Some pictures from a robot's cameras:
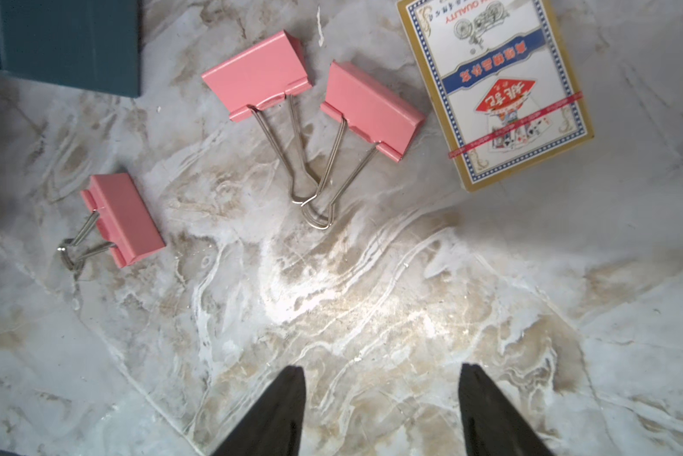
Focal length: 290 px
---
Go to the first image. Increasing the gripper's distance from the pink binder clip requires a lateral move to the right.
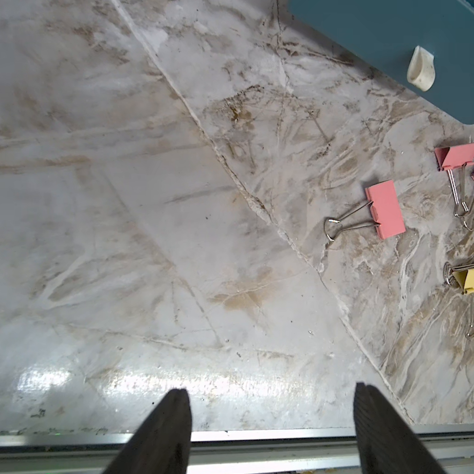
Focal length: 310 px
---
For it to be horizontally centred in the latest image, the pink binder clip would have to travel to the left.
